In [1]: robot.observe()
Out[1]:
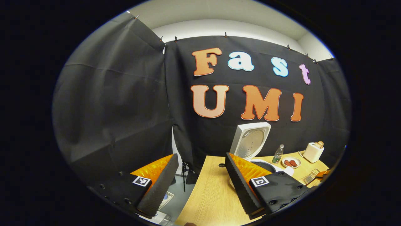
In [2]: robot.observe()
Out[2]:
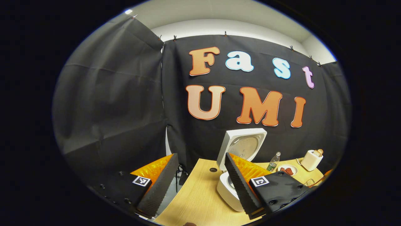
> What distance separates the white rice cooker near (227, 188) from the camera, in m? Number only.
0.278
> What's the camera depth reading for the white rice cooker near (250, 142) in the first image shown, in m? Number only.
0.420
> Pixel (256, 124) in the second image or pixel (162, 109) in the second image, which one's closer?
pixel (256, 124) in the second image
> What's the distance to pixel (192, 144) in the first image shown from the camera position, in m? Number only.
1.007
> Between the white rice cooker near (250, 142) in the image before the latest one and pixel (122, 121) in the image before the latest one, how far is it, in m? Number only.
0.645
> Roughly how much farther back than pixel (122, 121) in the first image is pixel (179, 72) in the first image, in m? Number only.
0.449
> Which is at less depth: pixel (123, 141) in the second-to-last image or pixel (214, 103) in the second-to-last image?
pixel (123, 141) in the second-to-last image
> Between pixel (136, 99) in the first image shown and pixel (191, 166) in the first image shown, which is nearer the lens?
pixel (136, 99) in the first image shown
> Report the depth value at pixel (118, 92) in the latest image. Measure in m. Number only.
0.400
